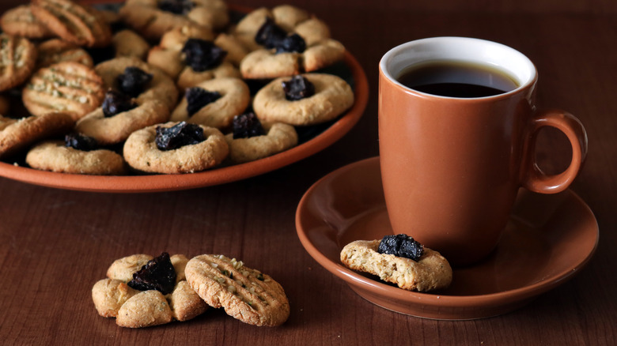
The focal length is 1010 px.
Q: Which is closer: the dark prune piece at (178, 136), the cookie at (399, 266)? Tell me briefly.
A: It's the cookie.
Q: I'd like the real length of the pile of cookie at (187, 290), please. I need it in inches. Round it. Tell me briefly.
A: It measures roughly 4 in.
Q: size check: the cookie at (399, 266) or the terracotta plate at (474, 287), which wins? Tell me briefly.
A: The terracotta plate comes out bigger.
